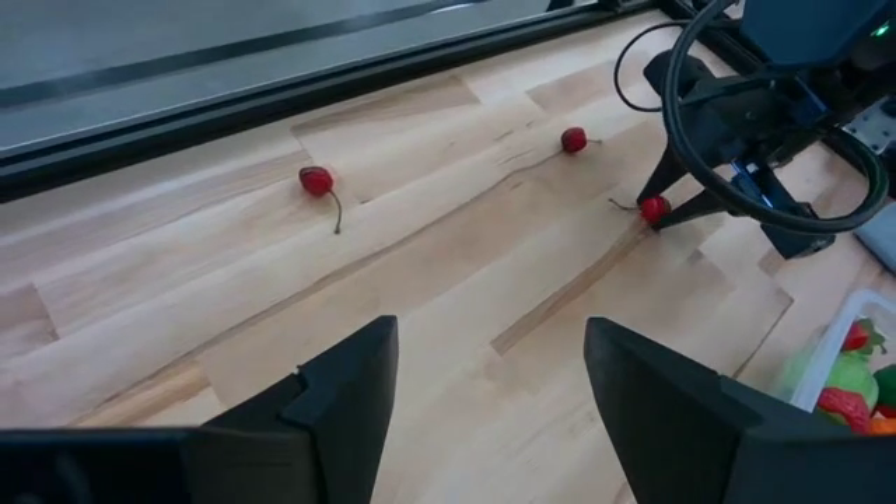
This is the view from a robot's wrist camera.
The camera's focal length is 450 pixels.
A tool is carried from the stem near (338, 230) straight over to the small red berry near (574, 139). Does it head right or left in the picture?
right
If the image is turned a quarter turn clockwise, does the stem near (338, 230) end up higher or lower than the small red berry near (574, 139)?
higher
